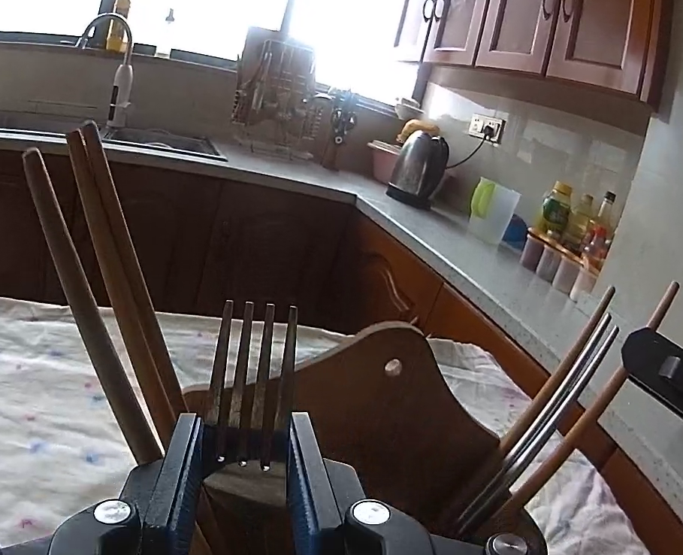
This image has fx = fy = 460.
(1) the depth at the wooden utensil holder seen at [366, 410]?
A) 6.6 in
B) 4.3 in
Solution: A
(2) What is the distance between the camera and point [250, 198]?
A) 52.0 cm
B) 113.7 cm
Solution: B
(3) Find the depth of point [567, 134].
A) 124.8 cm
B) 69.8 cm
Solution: A
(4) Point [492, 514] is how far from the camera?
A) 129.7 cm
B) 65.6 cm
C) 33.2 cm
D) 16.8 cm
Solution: D
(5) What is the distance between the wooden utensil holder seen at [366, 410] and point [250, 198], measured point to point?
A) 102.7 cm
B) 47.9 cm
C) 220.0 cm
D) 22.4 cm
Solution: A
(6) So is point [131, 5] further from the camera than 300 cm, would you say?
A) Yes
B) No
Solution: B
